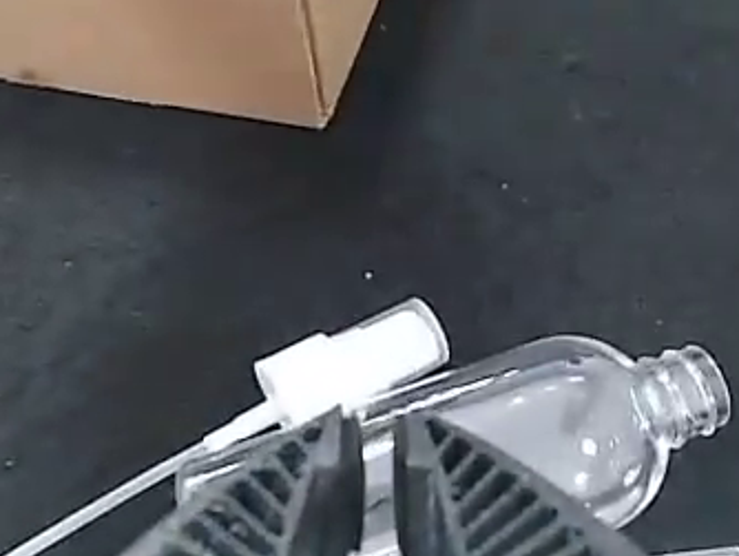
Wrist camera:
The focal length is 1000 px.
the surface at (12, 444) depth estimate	9.4 inches
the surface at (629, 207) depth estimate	10.1 inches
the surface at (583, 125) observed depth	10.7 inches
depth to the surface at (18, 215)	10.7 inches
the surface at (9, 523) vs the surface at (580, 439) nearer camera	The surface at (580, 439)
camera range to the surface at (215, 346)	9.7 inches
